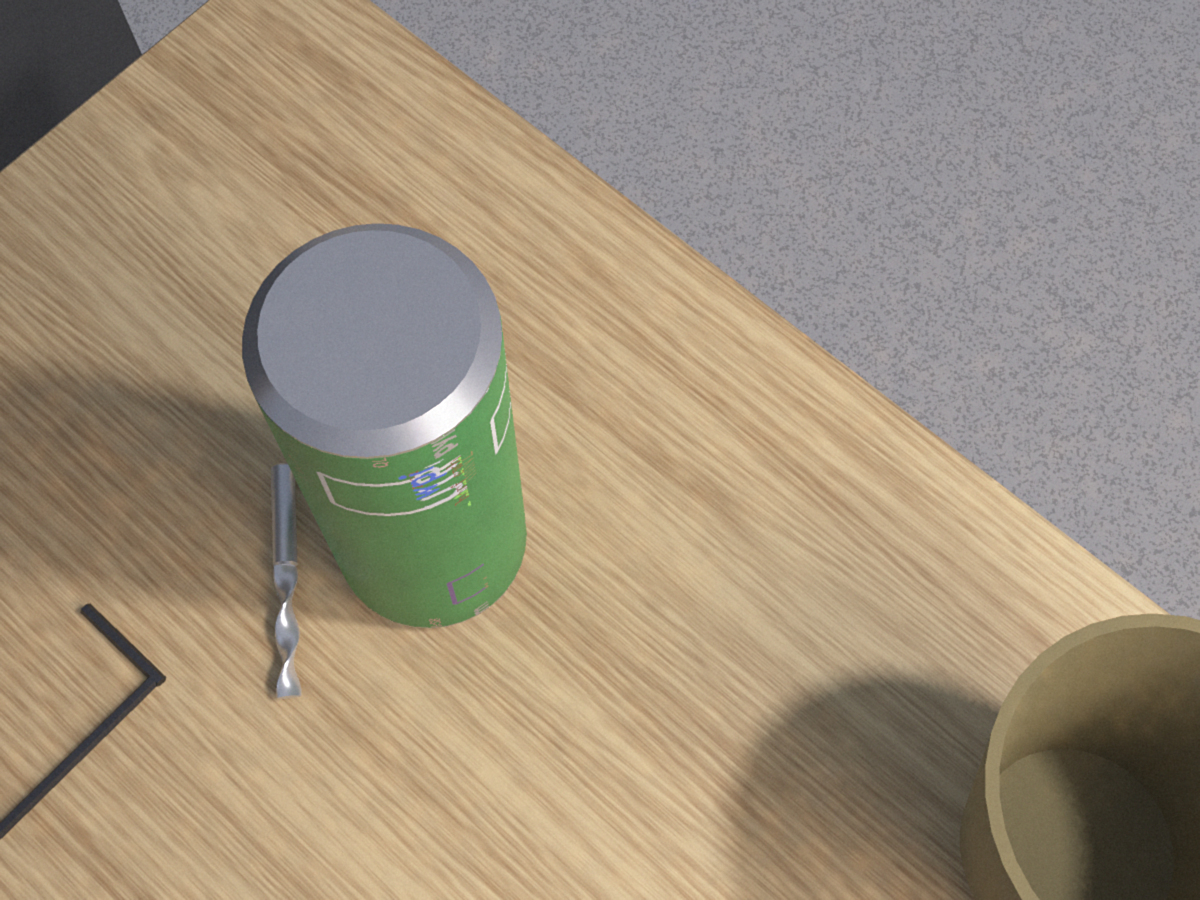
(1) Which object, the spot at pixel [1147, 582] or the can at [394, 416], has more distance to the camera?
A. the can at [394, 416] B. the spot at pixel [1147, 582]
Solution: B
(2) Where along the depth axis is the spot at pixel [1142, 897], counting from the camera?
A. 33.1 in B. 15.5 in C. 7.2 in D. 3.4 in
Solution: B
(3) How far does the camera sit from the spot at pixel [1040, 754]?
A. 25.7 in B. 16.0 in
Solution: B
